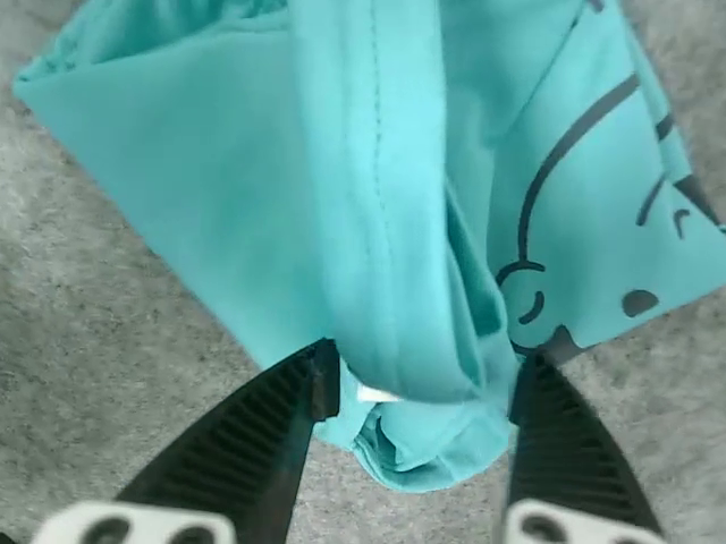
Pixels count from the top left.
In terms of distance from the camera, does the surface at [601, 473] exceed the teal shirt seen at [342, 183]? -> No.
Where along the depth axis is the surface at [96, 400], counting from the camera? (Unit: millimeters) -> Around 193 mm.
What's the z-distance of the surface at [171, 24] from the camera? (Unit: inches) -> Around 4.7 in.
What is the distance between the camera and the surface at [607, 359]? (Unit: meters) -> Around 0.179 m.
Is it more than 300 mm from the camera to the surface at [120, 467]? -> No.
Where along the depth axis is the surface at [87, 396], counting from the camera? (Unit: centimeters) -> Around 19.3 cm.
